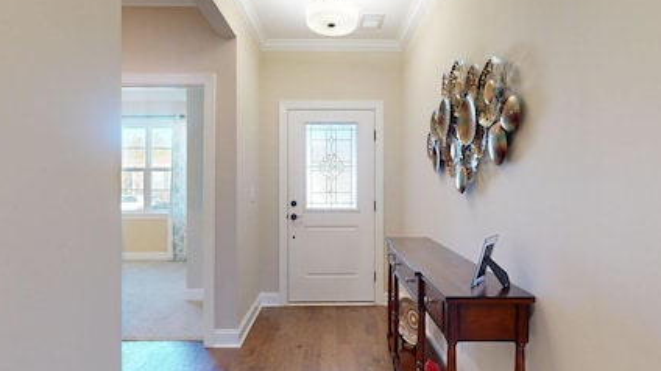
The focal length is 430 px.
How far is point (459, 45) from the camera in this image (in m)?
2.54

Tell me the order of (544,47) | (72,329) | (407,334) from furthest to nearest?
(407,334), (544,47), (72,329)

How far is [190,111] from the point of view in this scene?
15.0 feet

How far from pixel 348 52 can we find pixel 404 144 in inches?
43.2

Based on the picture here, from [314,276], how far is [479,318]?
2959 mm

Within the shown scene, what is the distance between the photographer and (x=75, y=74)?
123cm

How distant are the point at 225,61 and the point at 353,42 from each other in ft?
4.85

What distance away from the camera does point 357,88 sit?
4.41 meters

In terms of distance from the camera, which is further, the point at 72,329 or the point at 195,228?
the point at 195,228

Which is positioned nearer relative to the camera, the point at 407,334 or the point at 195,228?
the point at 407,334

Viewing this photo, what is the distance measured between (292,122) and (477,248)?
2610 mm

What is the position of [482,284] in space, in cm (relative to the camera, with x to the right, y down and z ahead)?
(62, 41, 178)

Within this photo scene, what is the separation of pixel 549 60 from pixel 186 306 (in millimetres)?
4132

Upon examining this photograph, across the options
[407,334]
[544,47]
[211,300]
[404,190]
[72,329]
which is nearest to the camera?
[72,329]

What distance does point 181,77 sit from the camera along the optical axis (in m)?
3.39

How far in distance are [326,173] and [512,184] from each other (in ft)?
8.97

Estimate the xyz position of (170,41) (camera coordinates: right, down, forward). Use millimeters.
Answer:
(-1253, -1133, 3408)

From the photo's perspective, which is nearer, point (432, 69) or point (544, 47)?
point (544, 47)

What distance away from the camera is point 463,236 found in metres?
2.50

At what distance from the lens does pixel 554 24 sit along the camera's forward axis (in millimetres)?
1506

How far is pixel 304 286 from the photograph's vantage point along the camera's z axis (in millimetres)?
4455

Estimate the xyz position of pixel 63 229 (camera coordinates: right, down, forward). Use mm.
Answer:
(-733, 122, 1196)

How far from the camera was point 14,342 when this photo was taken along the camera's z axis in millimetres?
1009
